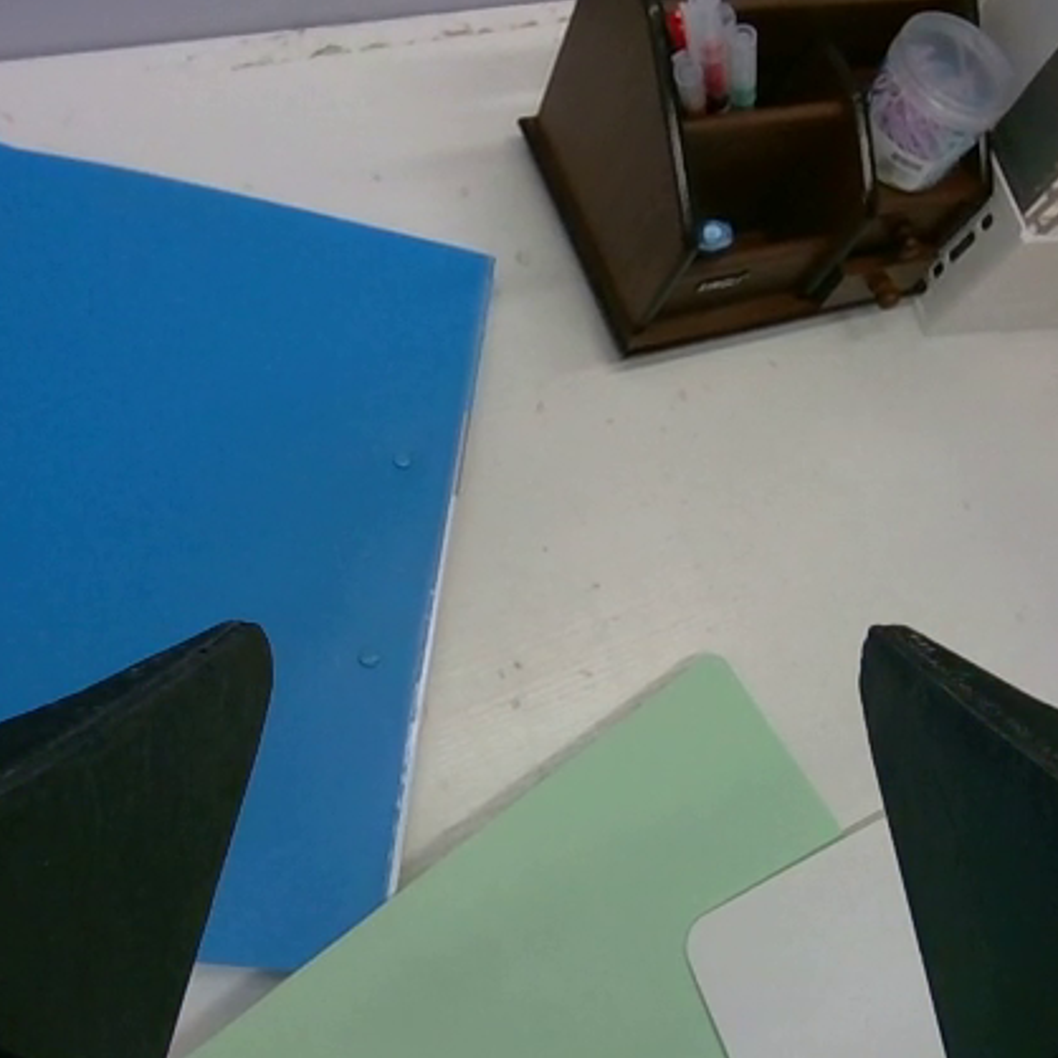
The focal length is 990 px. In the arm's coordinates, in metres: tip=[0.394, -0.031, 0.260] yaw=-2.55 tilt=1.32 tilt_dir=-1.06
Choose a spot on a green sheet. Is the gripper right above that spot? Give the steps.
Green sheet: pixel (520, 990)
Going straight down, the gripper lands at: (390, 843)
Error right in the image ~ 0.053 m
Error up in the image ~ -0.051 m
Image right, in the arm's axes = (cos(yaw), sin(yaw)) = (cos(-2.55), sin(-2.55)) = (-0.830, -0.558)
Image up, in the arm's axes = (-sin(yaw), cos(yaw)) = (0.558, -0.830)
Move = error right * image right + error up * image up = 0.053 * (-0.830, -0.558) + (-0.051) * (0.558, -0.830) = (-0.072, 0.013) m
Target = tip + move = (0.394, -0.031) + (-0.072, 0.013) = (0.322, -0.018) m
Distance to move = sqrt((-0.072)**2 + 0.013**2) = 0.073 m
Lined up (within 0.02 m)? 0.073 >= 0.02, so no
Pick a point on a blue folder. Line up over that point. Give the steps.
Blue folder: pixel (130, 408)
Going straight down, the gripper lands at: (390, 843)
Error right in the image ~ -0.119 m
Error up in the image ~ 0.165 m
Image right, in the arm's axes = (cos(yaw), sin(yaw)) = (cos(-2.55), sin(-2.55)) = (-0.830, -0.558)
Image up, in the arm's axes = (-sin(yaw), cos(yaw)) = (0.558, -0.830)
Move = error right * image right + error up * image up = -0.119 * (-0.830, -0.558) + 0.165 * (0.558, -0.830) = (0.191, -0.071) m
Target = tip + move = (0.394, -0.031) + (0.191, -0.071) = (0.585, -0.102) m
Distance to move = sqrt(0.191**2 + (-0.071)**2) = 0.204 m
Already lined up (within 0.02 m)? 0.204 >= 0.02, so no
